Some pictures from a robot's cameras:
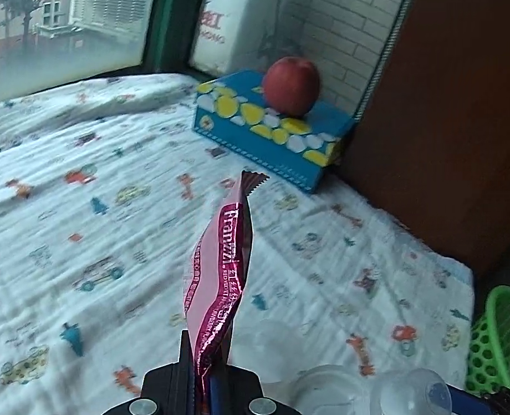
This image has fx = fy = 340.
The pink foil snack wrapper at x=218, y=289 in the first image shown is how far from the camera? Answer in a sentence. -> I'd estimate 9.5 cm.
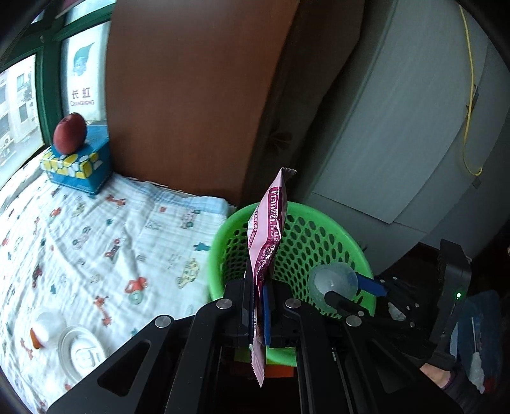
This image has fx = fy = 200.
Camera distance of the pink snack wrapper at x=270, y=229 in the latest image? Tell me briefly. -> Depth: 9.7 cm.
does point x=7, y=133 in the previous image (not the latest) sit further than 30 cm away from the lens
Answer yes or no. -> Yes.
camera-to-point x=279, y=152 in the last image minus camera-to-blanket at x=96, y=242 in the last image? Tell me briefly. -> Around 36.4 cm deeper.
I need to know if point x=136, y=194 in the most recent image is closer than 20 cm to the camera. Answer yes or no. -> No.
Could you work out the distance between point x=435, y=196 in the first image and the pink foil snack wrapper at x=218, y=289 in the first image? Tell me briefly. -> Close to 47.2 cm.
